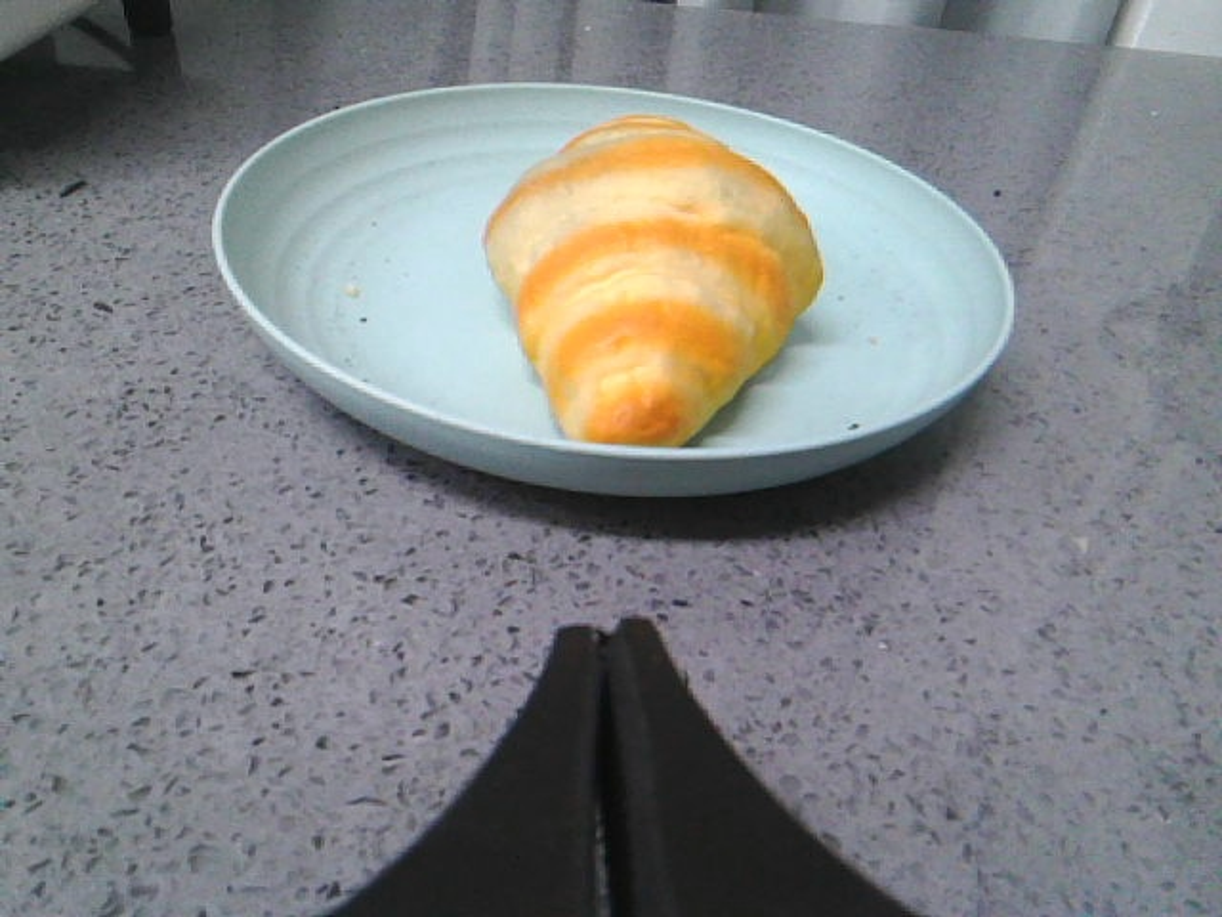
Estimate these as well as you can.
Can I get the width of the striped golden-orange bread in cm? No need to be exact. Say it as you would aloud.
Eight centimetres
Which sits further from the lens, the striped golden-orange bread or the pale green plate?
The pale green plate
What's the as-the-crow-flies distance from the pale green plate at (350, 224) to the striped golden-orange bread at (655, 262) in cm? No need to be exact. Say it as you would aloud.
Eleven centimetres
